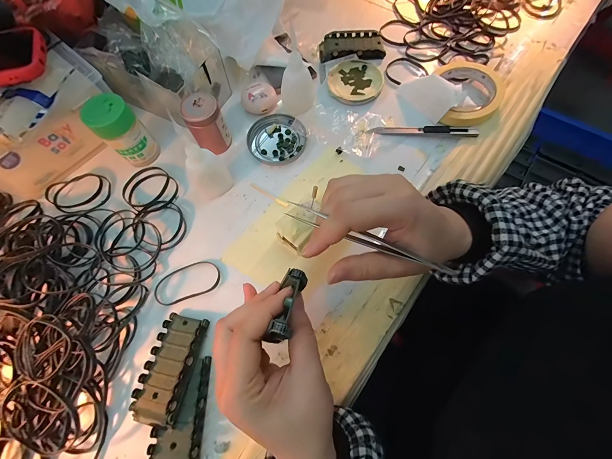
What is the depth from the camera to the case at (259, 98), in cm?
38.9
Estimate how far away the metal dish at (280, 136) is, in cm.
37.5
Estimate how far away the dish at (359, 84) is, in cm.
40.6
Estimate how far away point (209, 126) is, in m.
0.33
